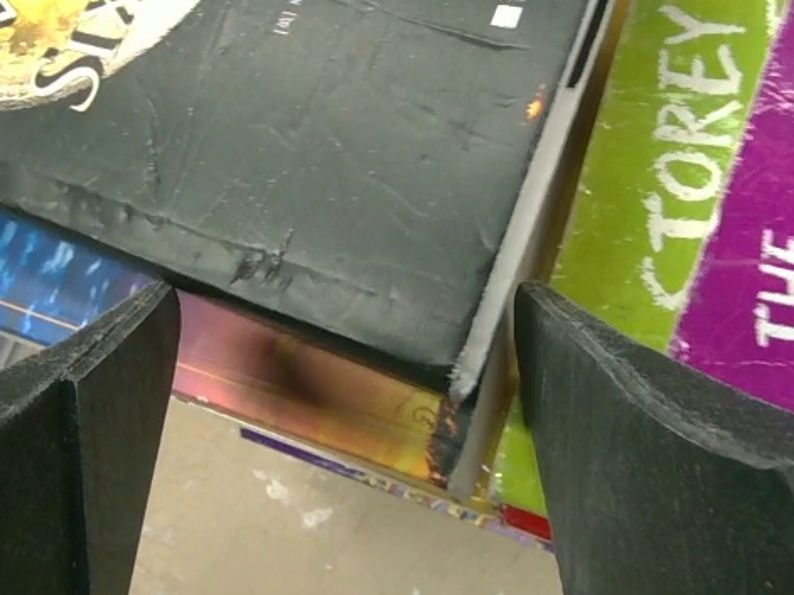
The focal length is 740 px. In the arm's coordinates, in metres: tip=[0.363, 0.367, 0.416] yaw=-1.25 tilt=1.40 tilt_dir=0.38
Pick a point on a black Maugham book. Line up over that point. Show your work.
Black Maugham book: at (213, 26)
Spot straight below the gripper: (346, 297)
Error right in the picture ~ -0.019 m
Error up in the picture ~ 0.051 m
Picture right, in the arm's axes = (cos(yaw), sin(yaw)) = (cos(-1.25), sin(-1.25)) = (0.315, -0.949)
Picture up, in the arm's axes = (-sin(yaw), cos(yaw)) = (0.949, 0.315)
Move = error right * picture right + error up * picture up = -0.019 * (0.315, -0.949) + 0.051 * (0.949, 0.315) = (0.042, 0.034) m
Target = tip + move = (0.363, 0.367) + (0.042, 0.034) = (0.405, 0.401) m
Distance to move = sqrt(0.042**2 + 0.034**2) = 0.054 m
Lined up before moving (within 0.02 m)? 0.054 >= 0.02, so no
